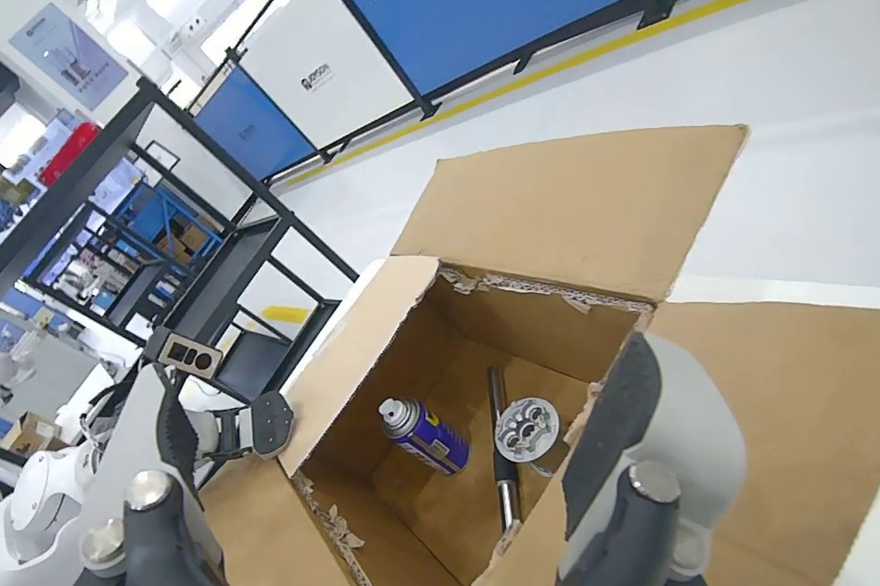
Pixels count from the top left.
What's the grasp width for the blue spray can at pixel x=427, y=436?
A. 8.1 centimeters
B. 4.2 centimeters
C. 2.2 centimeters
B
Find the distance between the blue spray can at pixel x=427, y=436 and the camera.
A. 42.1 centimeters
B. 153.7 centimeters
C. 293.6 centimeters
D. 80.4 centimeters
A
